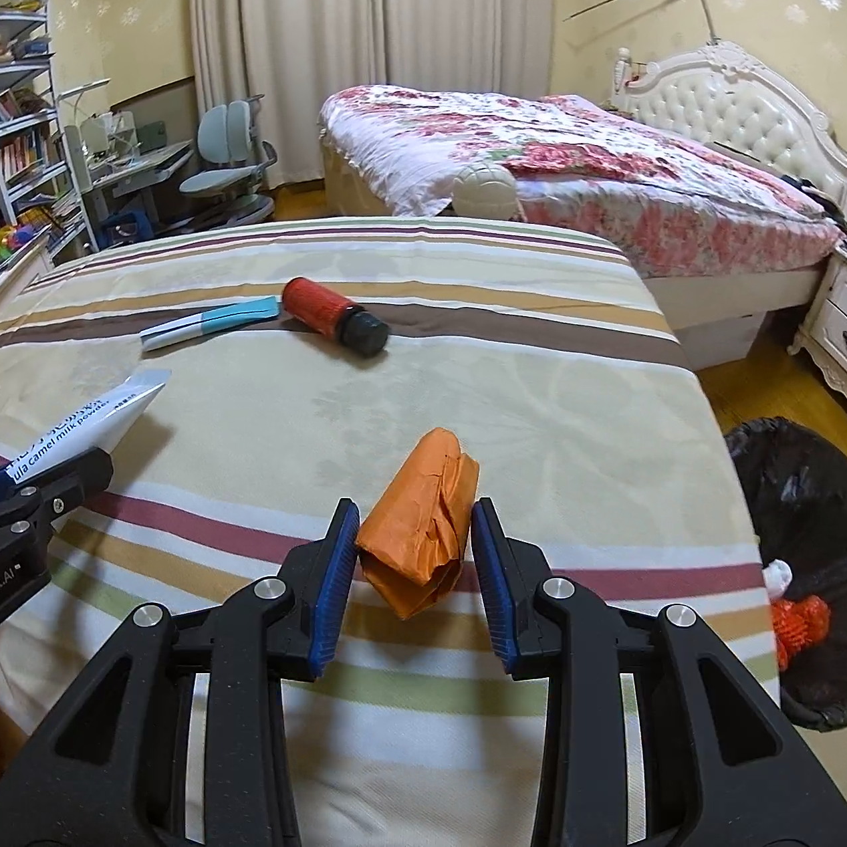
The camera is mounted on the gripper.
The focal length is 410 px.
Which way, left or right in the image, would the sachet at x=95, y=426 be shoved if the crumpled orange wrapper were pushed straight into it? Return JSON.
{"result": "left"}
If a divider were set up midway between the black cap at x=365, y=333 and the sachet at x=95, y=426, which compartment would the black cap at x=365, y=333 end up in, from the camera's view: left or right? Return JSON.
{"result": "right"}
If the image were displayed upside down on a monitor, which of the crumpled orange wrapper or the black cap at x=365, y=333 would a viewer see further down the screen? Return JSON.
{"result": "the black cap"}
